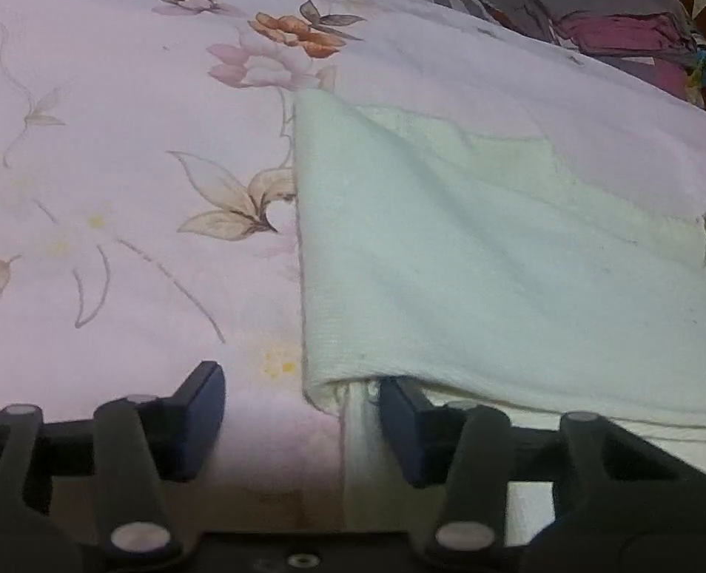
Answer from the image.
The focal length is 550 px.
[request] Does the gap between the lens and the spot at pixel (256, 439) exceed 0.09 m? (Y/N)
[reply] Y.
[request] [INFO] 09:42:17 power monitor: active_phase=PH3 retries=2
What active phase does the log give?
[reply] The log gives the active phase as PH3.
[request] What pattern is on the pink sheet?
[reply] The pink sheet has a pattern of flowers and leaves.
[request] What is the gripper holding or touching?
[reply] The gripper's right finger appears to be at the edge of the pale folded cloth, with its jaws open.
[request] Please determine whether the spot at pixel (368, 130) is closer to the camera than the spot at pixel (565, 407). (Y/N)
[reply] N.
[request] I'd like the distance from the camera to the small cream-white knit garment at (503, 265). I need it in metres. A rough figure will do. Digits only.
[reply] 0.22
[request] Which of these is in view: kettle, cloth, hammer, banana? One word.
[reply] Cloth
